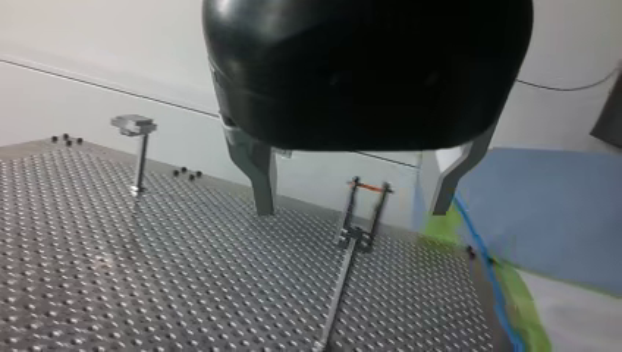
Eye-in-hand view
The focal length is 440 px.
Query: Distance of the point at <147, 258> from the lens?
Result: approximately 49.6 cm
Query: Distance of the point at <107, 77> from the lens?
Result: approximately 154.8 cm
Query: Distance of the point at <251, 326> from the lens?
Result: approximately 42.1 cm
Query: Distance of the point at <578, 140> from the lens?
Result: approximately 129.3 cm
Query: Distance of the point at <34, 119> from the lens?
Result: approximately 140.6 cm
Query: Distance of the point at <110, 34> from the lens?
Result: approximately 150.6 cm
